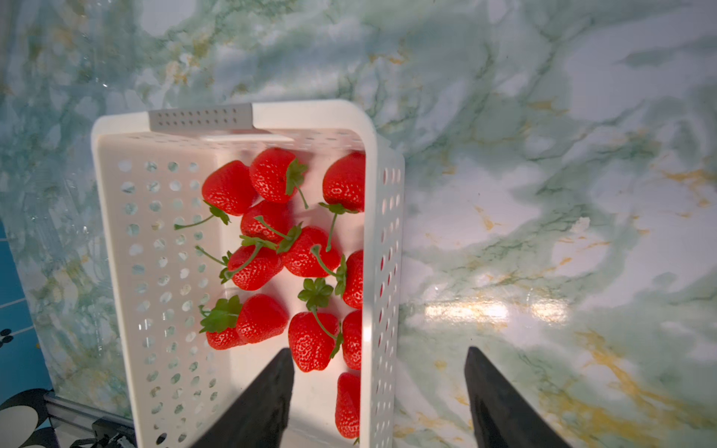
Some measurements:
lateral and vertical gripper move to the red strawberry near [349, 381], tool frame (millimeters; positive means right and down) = (-20, 117)
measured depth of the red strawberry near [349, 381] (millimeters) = 207
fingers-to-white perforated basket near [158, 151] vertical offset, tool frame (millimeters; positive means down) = -44
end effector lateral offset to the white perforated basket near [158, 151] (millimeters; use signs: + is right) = -171
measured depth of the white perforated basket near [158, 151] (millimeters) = 197
